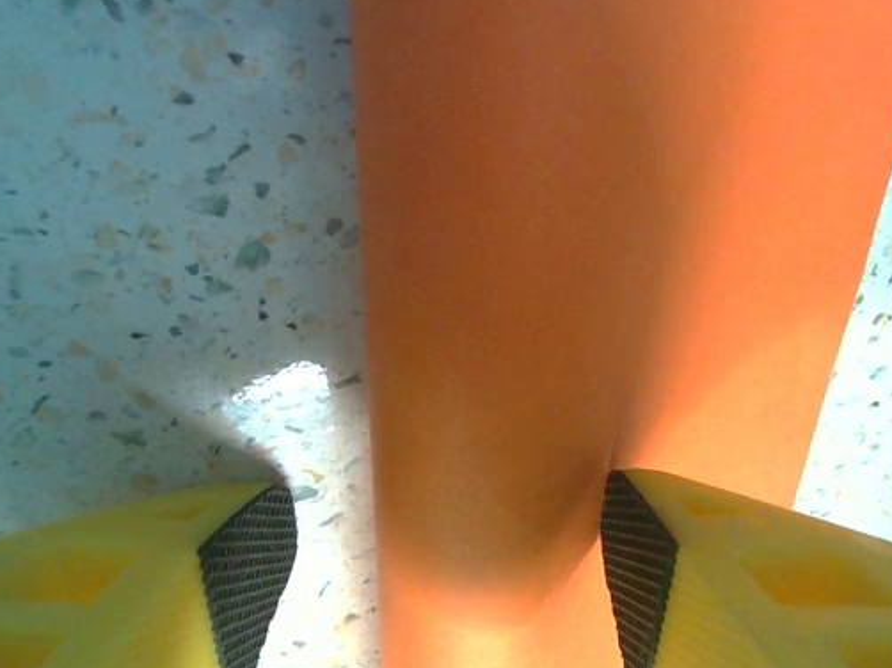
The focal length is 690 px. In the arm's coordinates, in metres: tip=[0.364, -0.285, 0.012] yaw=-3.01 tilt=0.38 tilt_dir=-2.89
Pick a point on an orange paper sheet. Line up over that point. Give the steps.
Orange paper sheet: at (645, 34)
Going straight down, the gripper lands at: (430, 490)
Gap right in the image ≈ 0.027 m
Gap up in the image ≈ 0.059 m
Image right, in the arm's axes = (cos(yaw), sin(yaw)) = (cos(-3.01), sin(-3.01)) = (-0.991, -0.131)
Image up, in the arm's axes = (-sin(yaw), cos(yaw)) = (0.131, -0.991)
Move = gap right · image right + gap up · image up = 0.027 · (-0.991, -0.131) + 0.059 · (0.131, -0.991) = (-0.019, -0.062) m
Target = tip + move = (0.364, -0.285) + (-0.019, -0.062) = (0.345, -0.347) m
Length of the move = √((-0.019)² + (-0.062)²) = 0.065 m
Lined up before the move (within 0.02 m)? 0.065 ≥ 0.02, so no
